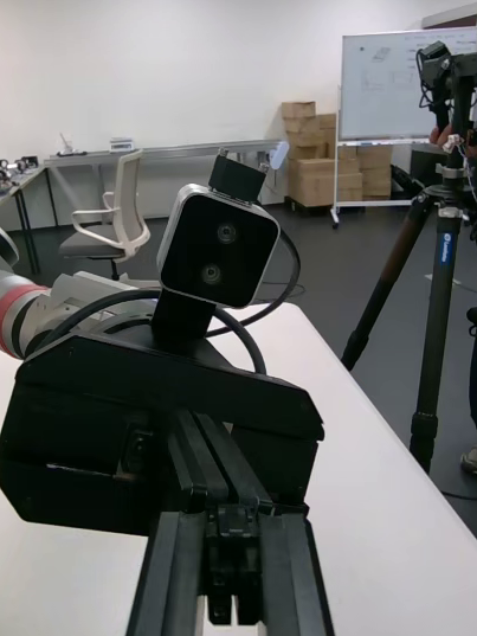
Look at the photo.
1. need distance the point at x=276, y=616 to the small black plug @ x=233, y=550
1.7 centimeters
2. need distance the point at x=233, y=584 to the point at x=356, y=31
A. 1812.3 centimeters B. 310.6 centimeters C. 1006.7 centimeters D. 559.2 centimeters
D. 559.2 centimeters
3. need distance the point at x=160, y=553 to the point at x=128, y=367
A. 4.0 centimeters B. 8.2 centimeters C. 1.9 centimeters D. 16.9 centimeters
B. 8.2 centimeters
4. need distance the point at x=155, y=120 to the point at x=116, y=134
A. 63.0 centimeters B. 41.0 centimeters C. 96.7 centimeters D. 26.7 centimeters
B. 41.0 centimeters
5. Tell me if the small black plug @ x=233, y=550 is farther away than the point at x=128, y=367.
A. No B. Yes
A. No
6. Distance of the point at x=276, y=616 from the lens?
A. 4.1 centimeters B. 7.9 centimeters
B. 7.9 centimeters
